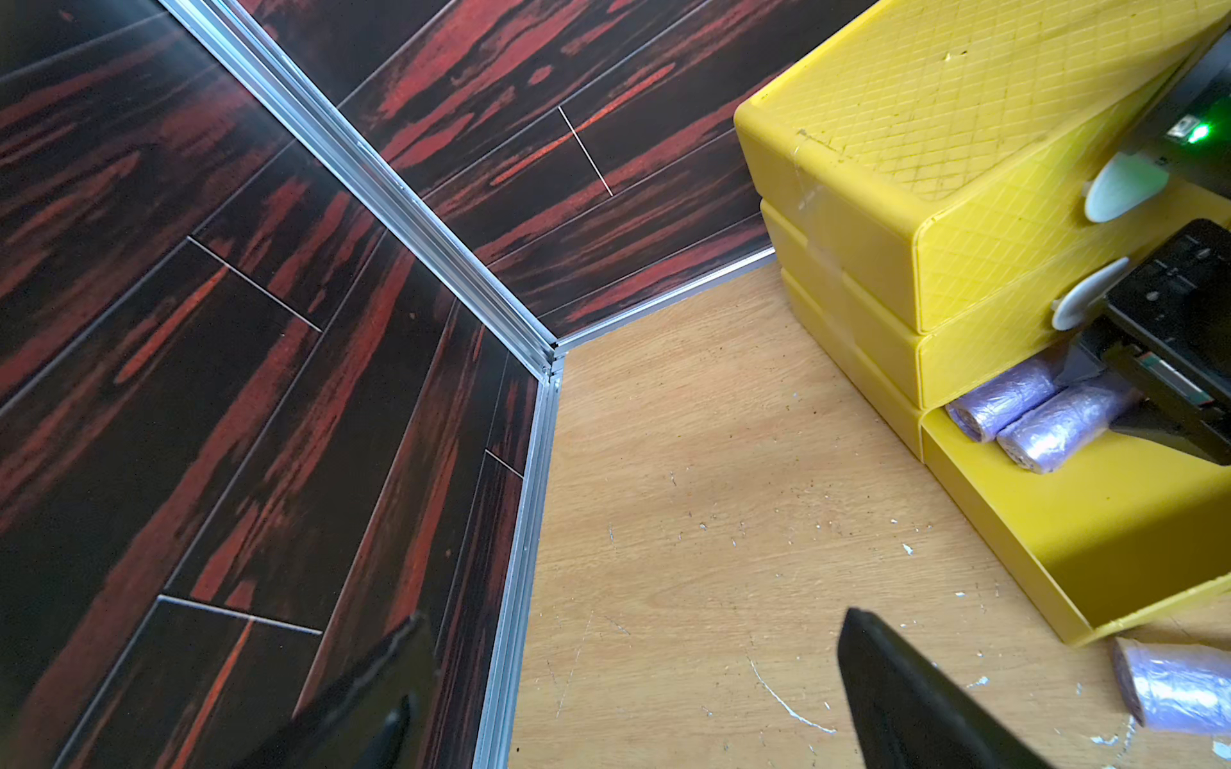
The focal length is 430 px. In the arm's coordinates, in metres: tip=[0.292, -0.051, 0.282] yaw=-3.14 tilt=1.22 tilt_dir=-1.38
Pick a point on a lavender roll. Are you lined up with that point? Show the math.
Lavender roll: at (1071, 420)
Spot straight below the gripper: (825, 732)
Offset right in the picture ≈ 0.191 m
Offset up in the picture ≈ 0.133 m
Picture right, in the arm's axes = (cos(yaw), sin(yaw)) = (cos(-3.14), sin(-3.14)) = (-1.000, -0.002)
Picture up, in the arm's axes = (-sin(yaw), cos(yaw)) = (0.002, -1.000)
Move = offset right · picture right + offset up · picture up = 0.191 · (-1.000, -0.002) + 0.133 · (0.002, -1.000) = (-0.191, -0.133) m
New position = tip + move = (0.292, -0.051) + (-0.191, -0.133) = (0.101, -0.184) m
Length of the move = √((-0.191)² + (-0.133)²) = 0.233 m
Lined up (within 0.02 m)? 0.233 ≥ 0.02, so no
